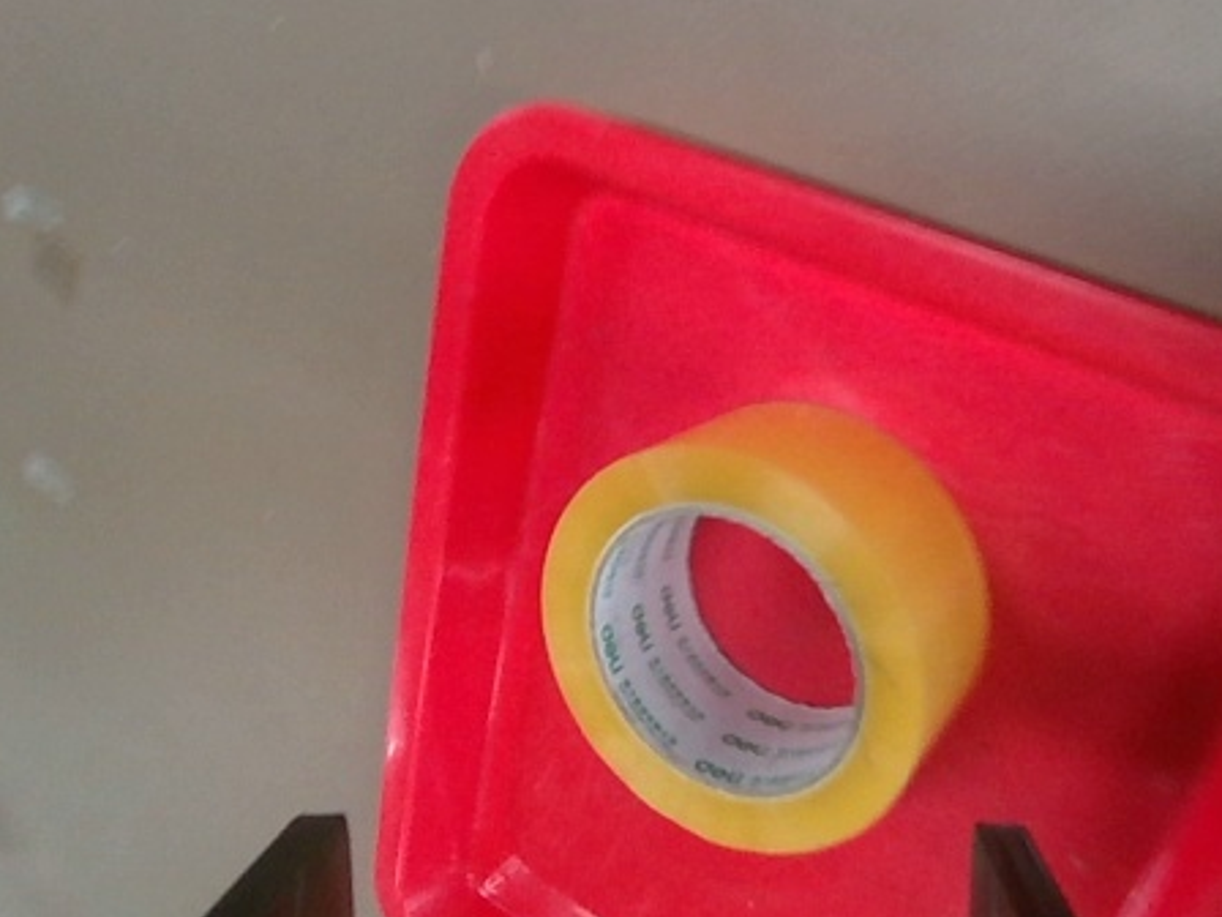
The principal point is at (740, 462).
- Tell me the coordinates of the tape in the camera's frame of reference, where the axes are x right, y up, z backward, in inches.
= (0.2, -3.3, -11.3)
